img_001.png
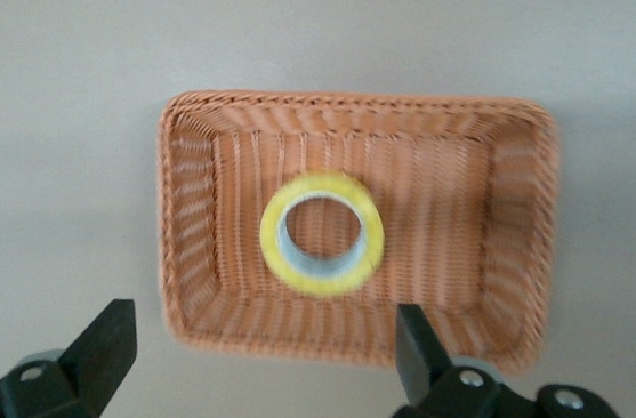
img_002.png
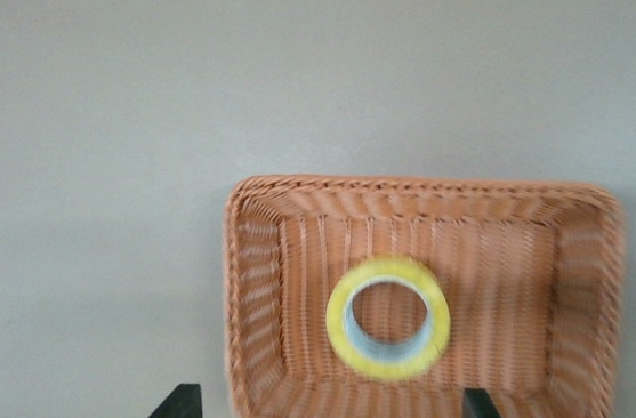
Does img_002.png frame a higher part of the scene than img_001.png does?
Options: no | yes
yes
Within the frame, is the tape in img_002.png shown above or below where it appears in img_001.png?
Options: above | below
below
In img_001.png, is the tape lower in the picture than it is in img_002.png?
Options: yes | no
no
